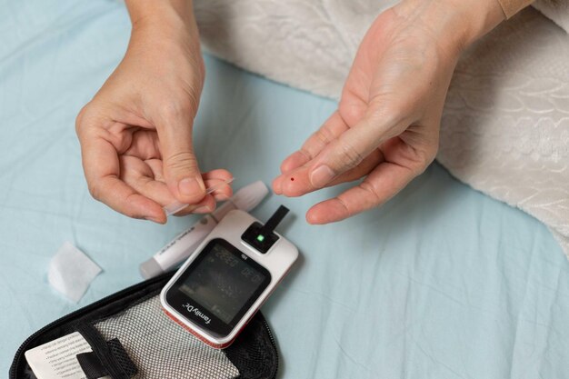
The real width of the glucometer is roughly 5 centimetres.
To grasp the glucose meter display screen, the gripper must open about 5 centimetres.
In the real scene, the white lancing device seen at (201, 231) and the glucose meter display screen seen at (224, 280) are separated by 4 centimetres, point to point.
The length of the glucometer is about 10 centimetres.
The longest measurement of the white lancing device is around 10 centimetres.
